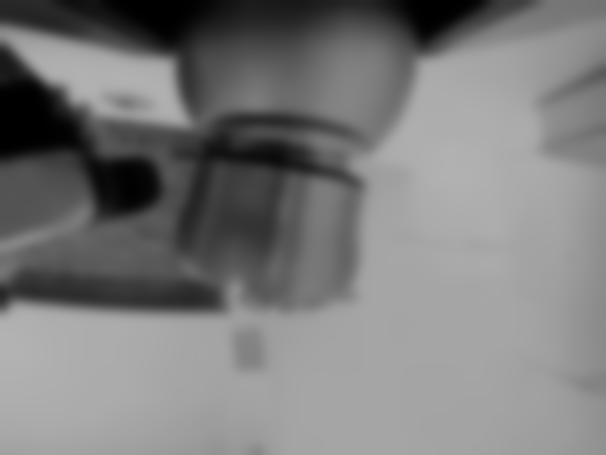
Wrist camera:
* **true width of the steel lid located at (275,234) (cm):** 5.9
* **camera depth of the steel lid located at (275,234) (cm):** 8.4
